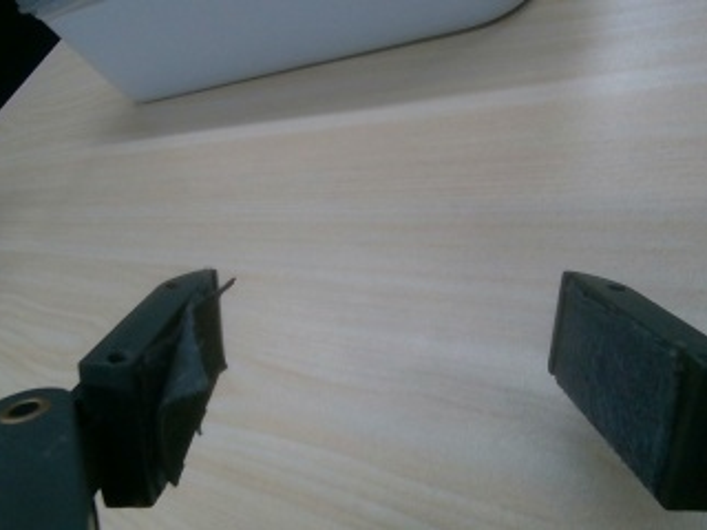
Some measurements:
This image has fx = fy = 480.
The distance from the camera to point (697, 268) is 130 mm.
Looking through the camera, point (663, 484) is about 71 mm away.
The camera's distance to point (478, 104) is greater than its distance to point (370, 453) by 54 mm.
From the look of it, point (478, 409) is 136 mm from the camera.
Point (663, 484) and point (478, 409) are 66 mm apart.
The 3D distance between point (478, 104) and point (482, 396) comes to 119 mm.
Of point (34, 345) and point (482, 396), the more remote from the camera is point (34, 345).
Measured in 3D, the distance from point (34, 345) to point (370, 453) is 198 mm.
